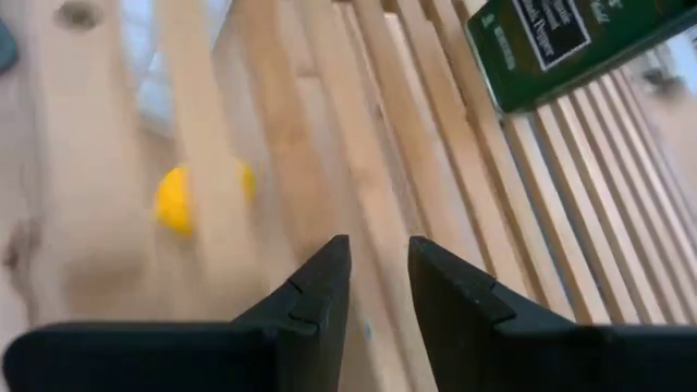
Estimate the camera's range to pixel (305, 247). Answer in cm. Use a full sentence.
From where the picture was taken, pixel (305, 247) is about 11.0 cm away.

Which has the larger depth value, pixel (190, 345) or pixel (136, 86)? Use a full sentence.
Of the two, pixel (190, 345) and pixel (136, 86), the farther is pixel (136, 86).

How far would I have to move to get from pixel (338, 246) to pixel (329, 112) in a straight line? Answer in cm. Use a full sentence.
The estimated distance from pixel (329, 112) to pixel (338, 246) is 5.8 cm.

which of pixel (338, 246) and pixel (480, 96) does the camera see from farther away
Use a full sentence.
Checking pixel (338, 246) against pixel (480, 96), the farther from the camera turns out to be pixel (480, 96).

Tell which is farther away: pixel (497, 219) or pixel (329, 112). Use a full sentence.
Comparing pixel (497, 219) with pixel (329, 112), the object at greater depth is pixel (497, 219).

